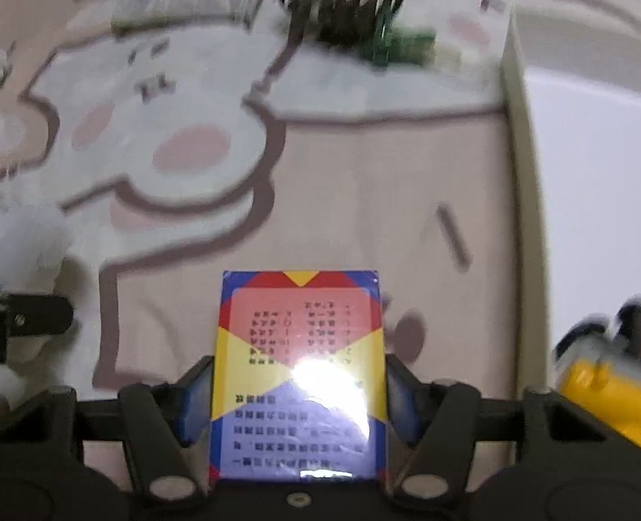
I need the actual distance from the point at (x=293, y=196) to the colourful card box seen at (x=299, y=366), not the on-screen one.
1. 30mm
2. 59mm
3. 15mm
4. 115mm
4.

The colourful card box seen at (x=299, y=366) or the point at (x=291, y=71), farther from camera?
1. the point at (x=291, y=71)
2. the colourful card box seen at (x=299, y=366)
1.

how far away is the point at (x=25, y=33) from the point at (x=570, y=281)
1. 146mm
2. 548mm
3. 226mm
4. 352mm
2.

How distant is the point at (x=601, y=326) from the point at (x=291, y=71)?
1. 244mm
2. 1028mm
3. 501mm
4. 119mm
1.

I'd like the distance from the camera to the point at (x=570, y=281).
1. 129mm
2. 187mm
2.

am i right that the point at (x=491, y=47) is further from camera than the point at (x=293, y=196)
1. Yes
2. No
1.

